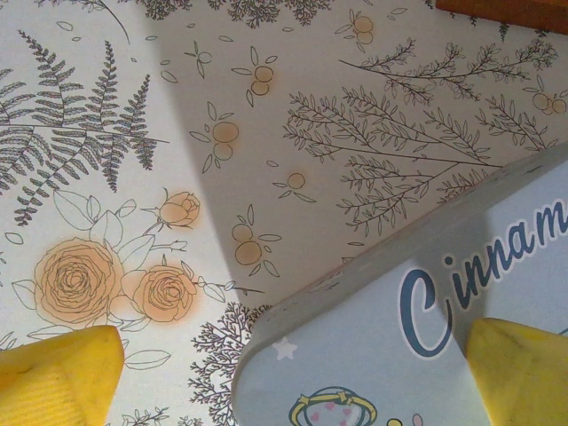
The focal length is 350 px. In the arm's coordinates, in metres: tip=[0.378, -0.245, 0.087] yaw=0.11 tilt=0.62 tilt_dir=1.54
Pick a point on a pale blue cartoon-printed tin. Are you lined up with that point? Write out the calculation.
Pale blue cartoon-printed tin: at (361, 350)
Where the gripper would land if lowered straight down: (293, 340)
Error right in the image ≈ 0.017 m
Error up in the image ≈ -0.002 m
Image right, in the arm's axes = (cos(yaw), sin(yaw)) = (cos(0.11), sin(0.11)) = (0.994, 0.110)
Image up, in the arm's axes = (-sin(yaw), cos(yaw)) = (-0.110, 0.994)
Move = error right × image right + error up × image up = 0.017 × (0.994, 0.110) + (-0.002) × (-0.110, 0.994) = (0.017, 0.000) m
Goal = tip + move = (0.378, -0.245) + (0.017, 0.000) = (0.395, -0.245) m
Length of the move = √(0.017² + 0.000²) = 0.017 m
Lined up (within 0.02 m)? 0.017 < 0.02, so yes
